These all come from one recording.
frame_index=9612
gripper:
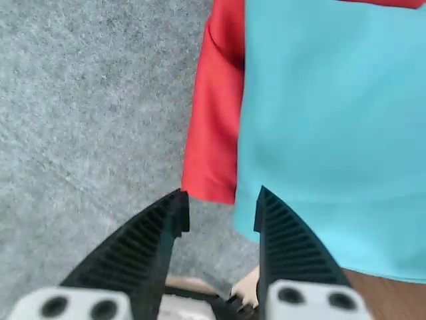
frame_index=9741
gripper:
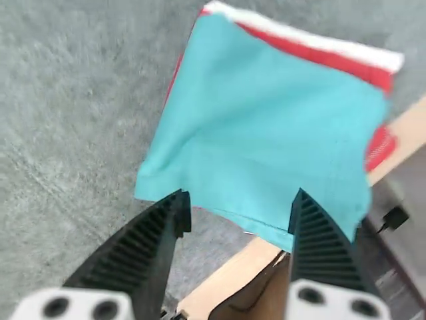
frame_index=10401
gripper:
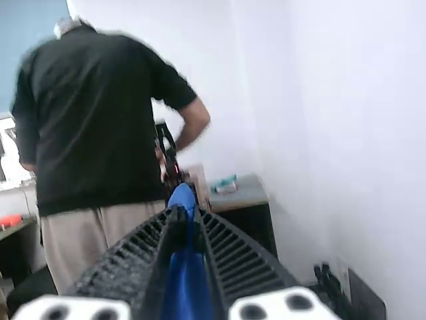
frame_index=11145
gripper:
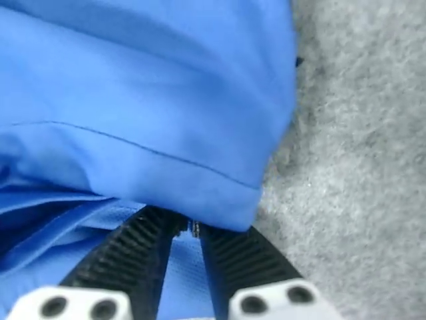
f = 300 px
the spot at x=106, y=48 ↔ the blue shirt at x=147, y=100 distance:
2.3 cm.
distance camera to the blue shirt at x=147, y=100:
10.3 cm.
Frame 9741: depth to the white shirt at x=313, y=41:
25.1 cm.
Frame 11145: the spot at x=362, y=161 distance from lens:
11.9 cm.
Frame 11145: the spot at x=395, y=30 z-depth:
10.0 cm.
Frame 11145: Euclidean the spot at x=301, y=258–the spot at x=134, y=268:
8.3 cm.
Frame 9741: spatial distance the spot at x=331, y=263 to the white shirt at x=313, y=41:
21.1 cm.
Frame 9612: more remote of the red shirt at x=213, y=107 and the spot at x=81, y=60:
The spot at x=81, y=60.
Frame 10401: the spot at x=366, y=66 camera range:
79.7 cm.
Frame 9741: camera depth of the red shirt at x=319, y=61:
25.2 cm.
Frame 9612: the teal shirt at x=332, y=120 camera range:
18.9 cm.
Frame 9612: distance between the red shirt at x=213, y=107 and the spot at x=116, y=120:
8.3 cm.
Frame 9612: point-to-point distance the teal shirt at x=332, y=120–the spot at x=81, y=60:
17.0 cm.
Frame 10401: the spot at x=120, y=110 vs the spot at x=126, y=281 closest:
The spot at x=126, y=281.
